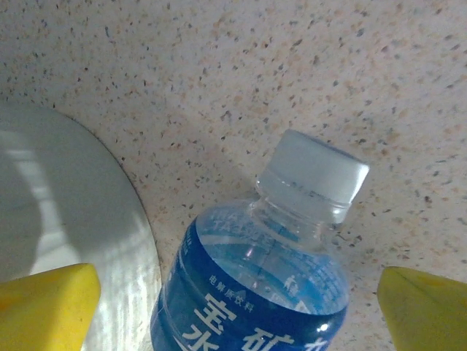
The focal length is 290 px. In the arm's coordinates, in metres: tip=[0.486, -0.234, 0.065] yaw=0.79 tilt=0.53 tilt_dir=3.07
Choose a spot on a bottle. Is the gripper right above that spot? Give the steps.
Bottle: at (255, 283)
Spot straight below the gripper: (237, 279)
Gap right in the image ≈ 0.009 m
Gap up in the image ≈ 0.005 m
Image right, in the arm's axes = (cos(yaw), sin(yaw)) = (cos(0.79), sin(0.79)) = (0.704, 0.710)
Image up, in the arm's axes = (-sin(yaw), cos(yaw)) = (-0.710, 0.704)
Move = gap right × image right + gap up × image up = 0.009 × (0.704, 0.710) + 0.005 × (-0.710, 0.704) = (0.003, 0.010) m
New position = tip + move = (0.486, -0.234) + (0.003, 0.010) = (0.489, -0.224) m
Distance to move = √(0.003² + 0.010²) = 0.010 m
Lined up (within 0.02 m)? 0.010 < 0.02, so yes
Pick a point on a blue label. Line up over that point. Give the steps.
Blue label: at (205, 311)
Spot straight below the gripper: (237, 279)
Gap right in the image ≈ -0.004 m
Gap up in the image ≈ -0.004 m
Image right, in the arm's axes = (cos(yaw), sin(yaw)) = (cos(0.79), sin(0.79)) = (0.704, 0.710)
Image up, in the arm's axes = (-sin(yaw), cos(yaw)) = (-0.710, 0.704)
Move = gap right × image right + gap up × image up = -0.004 × (0.704, 0.710) + (-0.004) × (-0.710, 0.704) = (0.000, -0.006) m
New position = tip + move = (0.486, -0.234) + (0.000, -0.006) = (0.486, -0.240) m
Distance to move = √(0.000² + (-0.006)²) = 0.006 m
Lined up before moving (within 0.02 m)? 0.006 < 0.02, so yes
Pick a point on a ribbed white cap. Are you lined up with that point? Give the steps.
Ribbed white cap: at (307, 170)
Spot straight below the gripper: (237, 279)
Gap right in the image ≈ 0.022 m
Gap up in the image ≈ 0.036 m
Image right, in the arm's axes = (cos(yaw), sin(yaw)) = (cos(0.79), sin(0.79)) = (0.704, 0.710)
Image up, in the arm's axes = (-sin(yaw), cos(yaw)) = (-0.710, 0.704)
Move = gap right × image right + gap up × image up = 0.022 × (0.704, 0.710) + 0.036 × (-0.710, 0.704) = (-0.010, 0.041) m
New position = tip + move = (0.486, -0.234) + (-0.010, 0.041) = (0.476, -0.193) m
Distance to move = √((-0.010)² + 0.041²) = 0.042 m
Lined up (within 0.02 m)? 0.042 ≥ 0.02, so no
